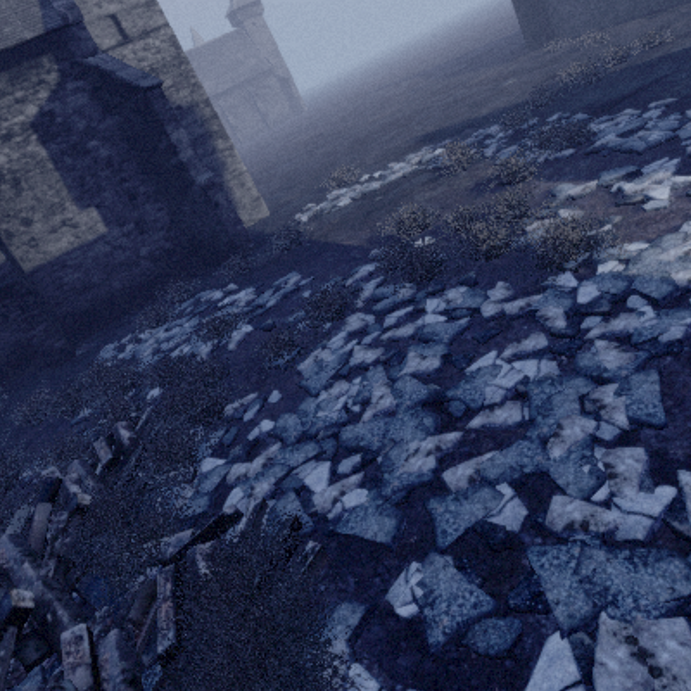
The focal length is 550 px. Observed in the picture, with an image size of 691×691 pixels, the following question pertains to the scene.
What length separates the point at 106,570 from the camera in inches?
224

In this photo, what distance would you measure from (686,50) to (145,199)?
46.6ft

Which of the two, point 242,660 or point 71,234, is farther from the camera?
point 71,234

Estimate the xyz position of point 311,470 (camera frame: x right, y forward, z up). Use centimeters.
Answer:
(-32, 557, -116)

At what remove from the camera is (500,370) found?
5488 millimetres

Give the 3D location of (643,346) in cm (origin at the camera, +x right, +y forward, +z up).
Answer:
(265, 492, 2)

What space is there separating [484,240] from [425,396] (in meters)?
3.08

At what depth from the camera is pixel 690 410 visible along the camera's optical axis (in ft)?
13.8

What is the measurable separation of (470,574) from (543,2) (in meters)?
26.5

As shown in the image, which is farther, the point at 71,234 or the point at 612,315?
the point at 71,234

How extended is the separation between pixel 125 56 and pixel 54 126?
386cm

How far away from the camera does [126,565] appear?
5.36m

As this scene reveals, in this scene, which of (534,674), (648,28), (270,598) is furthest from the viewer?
(648,28)

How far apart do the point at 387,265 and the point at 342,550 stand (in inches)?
213

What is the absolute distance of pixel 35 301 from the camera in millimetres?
13002

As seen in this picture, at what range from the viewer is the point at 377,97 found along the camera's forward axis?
4002 cm

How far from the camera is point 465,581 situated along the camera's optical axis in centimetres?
387

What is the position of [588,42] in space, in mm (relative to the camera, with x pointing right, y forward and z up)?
(8880, 18684, 11101)

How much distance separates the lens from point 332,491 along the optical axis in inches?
204

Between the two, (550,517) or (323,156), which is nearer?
(550,517)

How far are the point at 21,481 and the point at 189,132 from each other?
11.9 m

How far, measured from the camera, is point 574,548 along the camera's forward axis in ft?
12.1

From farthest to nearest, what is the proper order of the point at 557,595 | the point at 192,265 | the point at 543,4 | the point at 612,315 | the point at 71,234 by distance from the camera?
1. the point at 543,4
2. the point at 192,265
3. the point at 71,234
4. the point at 612,315
5. the point at 557,595
